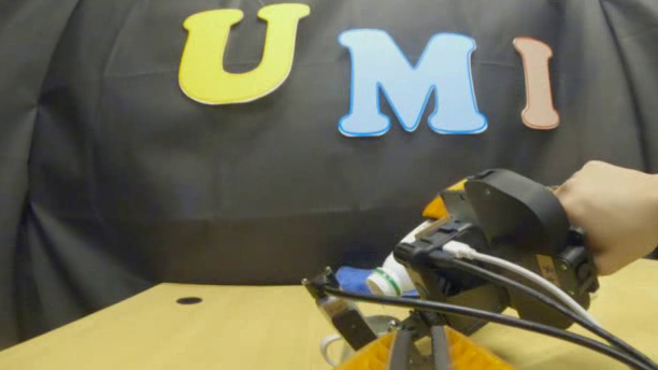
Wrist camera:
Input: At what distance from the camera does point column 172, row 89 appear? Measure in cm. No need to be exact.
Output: 82 centimeters
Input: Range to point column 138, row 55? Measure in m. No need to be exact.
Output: 0.84 meters
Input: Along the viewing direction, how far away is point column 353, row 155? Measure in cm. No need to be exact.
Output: 81 centimeters
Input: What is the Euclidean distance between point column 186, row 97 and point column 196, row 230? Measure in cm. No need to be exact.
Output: 38 centimeters
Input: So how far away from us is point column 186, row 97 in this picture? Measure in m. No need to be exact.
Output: 0.82 meters
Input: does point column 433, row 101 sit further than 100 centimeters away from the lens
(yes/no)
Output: No
